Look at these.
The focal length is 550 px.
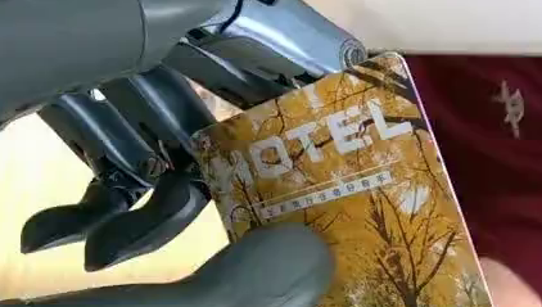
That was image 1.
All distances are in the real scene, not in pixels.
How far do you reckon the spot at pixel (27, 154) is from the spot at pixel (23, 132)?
1.1 cm

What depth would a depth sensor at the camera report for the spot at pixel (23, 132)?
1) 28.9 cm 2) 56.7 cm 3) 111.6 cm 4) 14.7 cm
1

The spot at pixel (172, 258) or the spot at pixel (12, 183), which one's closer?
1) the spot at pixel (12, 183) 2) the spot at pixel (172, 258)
1

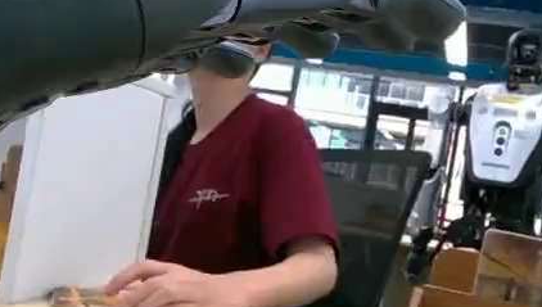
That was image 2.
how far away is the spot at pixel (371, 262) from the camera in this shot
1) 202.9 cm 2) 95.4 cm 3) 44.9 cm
2

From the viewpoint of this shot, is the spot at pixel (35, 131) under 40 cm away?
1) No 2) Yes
1

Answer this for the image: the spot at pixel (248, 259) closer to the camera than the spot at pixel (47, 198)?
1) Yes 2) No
2

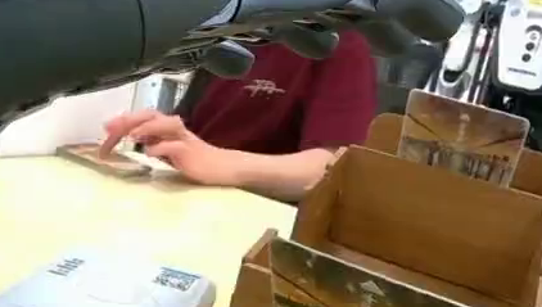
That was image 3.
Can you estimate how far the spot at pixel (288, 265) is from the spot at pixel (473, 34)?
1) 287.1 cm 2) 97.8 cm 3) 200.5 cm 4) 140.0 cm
3

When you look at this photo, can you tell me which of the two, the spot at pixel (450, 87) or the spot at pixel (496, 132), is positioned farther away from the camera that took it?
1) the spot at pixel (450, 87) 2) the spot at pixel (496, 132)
1

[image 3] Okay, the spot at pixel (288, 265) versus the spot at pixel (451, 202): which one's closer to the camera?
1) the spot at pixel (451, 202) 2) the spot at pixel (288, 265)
2

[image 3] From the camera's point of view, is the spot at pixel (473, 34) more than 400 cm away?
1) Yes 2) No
2

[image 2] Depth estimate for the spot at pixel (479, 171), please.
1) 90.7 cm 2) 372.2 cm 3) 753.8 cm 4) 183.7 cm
4

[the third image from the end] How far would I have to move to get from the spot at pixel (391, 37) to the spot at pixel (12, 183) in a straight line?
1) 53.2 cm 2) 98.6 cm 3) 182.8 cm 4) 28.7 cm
4

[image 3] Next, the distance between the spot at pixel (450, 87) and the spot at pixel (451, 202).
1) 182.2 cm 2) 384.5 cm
1

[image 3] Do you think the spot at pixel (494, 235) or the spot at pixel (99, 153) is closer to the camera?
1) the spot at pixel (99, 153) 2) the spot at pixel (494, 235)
2

